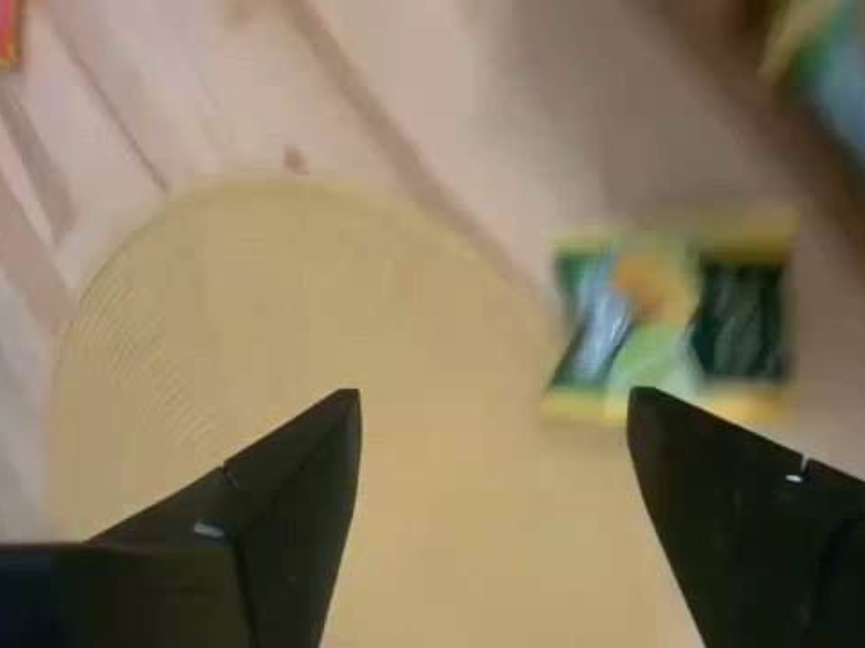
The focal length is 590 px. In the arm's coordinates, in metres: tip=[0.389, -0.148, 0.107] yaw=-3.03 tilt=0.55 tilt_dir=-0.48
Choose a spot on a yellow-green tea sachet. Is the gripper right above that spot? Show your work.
Yellow-green tea sachet: pixel (669, 324)
Going straight down, the gripper lands at: (626, 355)
Gap right in the image: about 0.014 m
Gap up in the image: about 0.011 m
Image right, in the arm's axes = (cos(yaw), sin(yaw)) = (cos(-3.03), sin(-3.03)) = (-0.994, -0.111)
Image up, in the arm's axes = (-sin(yaw), cos(yaw)) = (0.111, -0.994)
Move = gap right * image right + gap up * image up = 0.014 * (-0.994, -0.111) + 0.011 * (0.111, -0.994) = (-0.013, -0.012) m
New position = tip + move = (0.389, -0.148) + (-0.013, -0.012) = (0.376, -0.160) m
Distance to move = sqrt((-0.013)^2 + (-0.012)^2) = 0.018 m
Lined up (within 0.02 m)? 0.018 < 0.02, so yes
